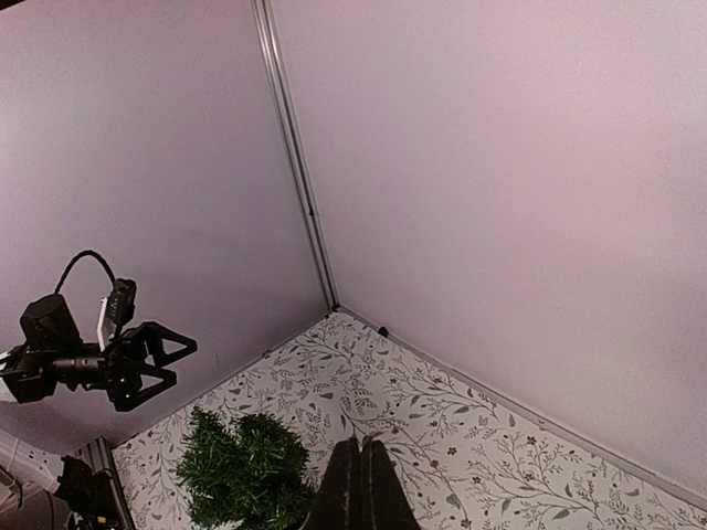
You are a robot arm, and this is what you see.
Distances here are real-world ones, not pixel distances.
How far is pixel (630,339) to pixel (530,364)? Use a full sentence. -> Pixel (630,339) and pixel (530,364) sit about 203 mm from each other.
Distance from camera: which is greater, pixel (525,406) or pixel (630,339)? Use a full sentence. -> In terms of distance to the camera, between pixel (525,406) and pixel (630,339) the larger belongs to pixel (525,406).
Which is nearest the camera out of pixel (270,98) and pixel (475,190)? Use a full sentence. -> Comparing how far pixel (270,98) and pixel (475,190) are from the camera, the nearer is pixel (475,190).
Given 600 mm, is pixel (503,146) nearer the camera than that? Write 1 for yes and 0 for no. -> 1
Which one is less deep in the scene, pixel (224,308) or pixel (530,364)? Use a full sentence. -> Comparing pixel (224,308) and pixel (530,364), the smaller distance from the camera belongs to pixel (530,364).
